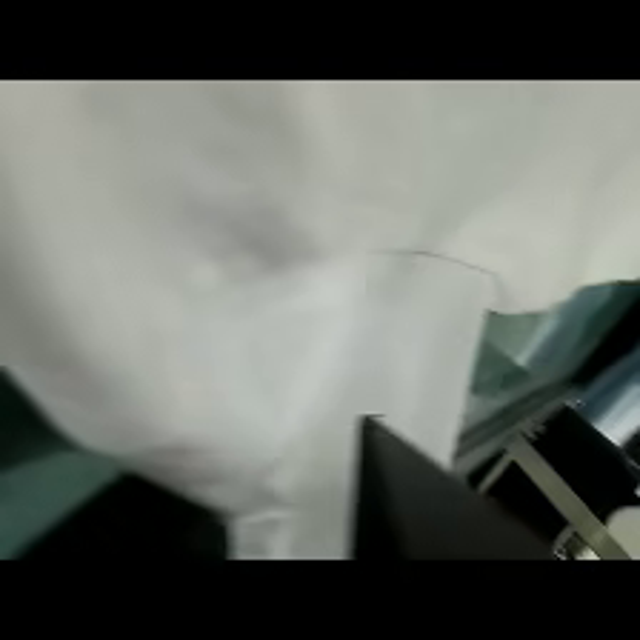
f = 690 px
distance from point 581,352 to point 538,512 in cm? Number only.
21.4
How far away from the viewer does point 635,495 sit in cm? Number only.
65.4
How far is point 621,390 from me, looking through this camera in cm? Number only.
72.2
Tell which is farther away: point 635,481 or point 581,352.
point 635,481
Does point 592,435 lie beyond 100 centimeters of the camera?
no
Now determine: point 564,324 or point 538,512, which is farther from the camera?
point 538,512
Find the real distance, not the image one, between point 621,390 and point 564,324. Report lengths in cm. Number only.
35.3
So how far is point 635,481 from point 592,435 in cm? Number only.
5.6
